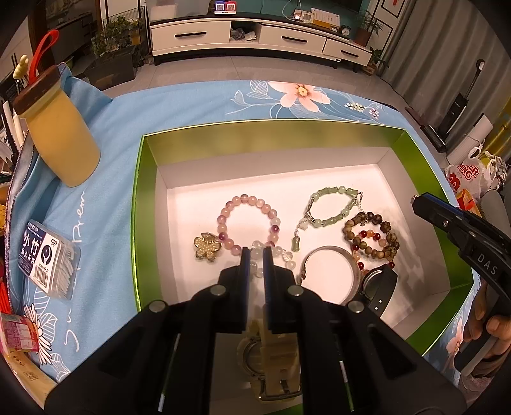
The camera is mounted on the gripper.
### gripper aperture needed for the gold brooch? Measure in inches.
0.8 inches

